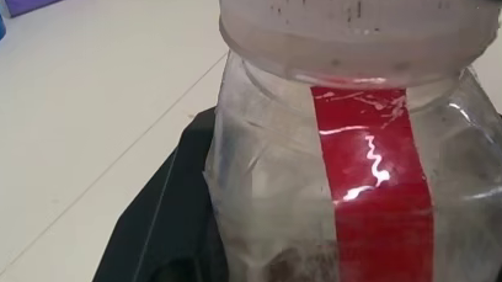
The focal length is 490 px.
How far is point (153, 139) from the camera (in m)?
0.370
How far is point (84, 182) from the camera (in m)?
0.333
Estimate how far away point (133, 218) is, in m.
0.064
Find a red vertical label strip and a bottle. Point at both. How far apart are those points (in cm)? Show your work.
Red vertical label strip: pixel (382, 200), depth ≈ 5.6 cm
Bottle: pixel (354, 202), depth ≈ 5.6 cm
Difference across the image ≈ 0.3 cm
Depth difference = 5.6 - 5.6 = 0.0 cm
Distance = sqrt(difference across the image^2 + depth difference^2) = sqrt(0.3^2 + 0.0^2) = 0.3 cm
